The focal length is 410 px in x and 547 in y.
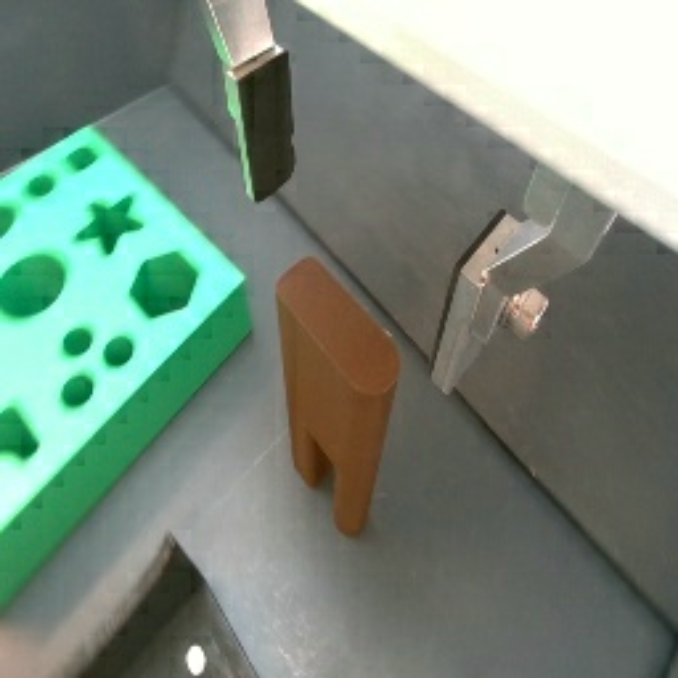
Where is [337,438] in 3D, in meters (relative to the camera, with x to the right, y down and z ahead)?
(0.003, 0.037, 0.204)

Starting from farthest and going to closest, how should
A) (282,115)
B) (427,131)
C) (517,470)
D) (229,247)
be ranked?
1. (229,247)
2. (427,131)
3. (517,470)
4. (282,115)

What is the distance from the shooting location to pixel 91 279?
315 mm

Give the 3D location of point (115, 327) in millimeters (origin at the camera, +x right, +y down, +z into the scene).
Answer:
(-155, -6, 296)

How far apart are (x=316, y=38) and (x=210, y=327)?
239 mm

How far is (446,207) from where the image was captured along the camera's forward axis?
12.93 inches

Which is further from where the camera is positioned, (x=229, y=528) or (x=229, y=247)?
(x=229, y=247)

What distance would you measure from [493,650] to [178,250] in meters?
0.31

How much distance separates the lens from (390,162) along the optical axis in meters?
0.35

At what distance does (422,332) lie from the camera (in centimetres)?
34.1

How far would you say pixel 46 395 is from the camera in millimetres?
270

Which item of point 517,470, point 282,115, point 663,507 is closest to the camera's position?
point 282,115

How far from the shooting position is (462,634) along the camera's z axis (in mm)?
258

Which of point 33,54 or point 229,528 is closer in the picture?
point 229,528

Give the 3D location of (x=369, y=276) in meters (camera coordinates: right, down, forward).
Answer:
(0.034, -0.042, 0.368)

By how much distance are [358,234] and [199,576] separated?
241 millimetres

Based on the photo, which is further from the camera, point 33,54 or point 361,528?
point 33,54

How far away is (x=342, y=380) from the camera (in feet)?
0.55

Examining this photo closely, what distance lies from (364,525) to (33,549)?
213 millimetres

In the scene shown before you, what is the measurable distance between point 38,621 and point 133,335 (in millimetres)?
146

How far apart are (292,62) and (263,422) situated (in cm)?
27.2

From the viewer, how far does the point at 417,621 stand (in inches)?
10.28

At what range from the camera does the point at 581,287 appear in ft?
0.91
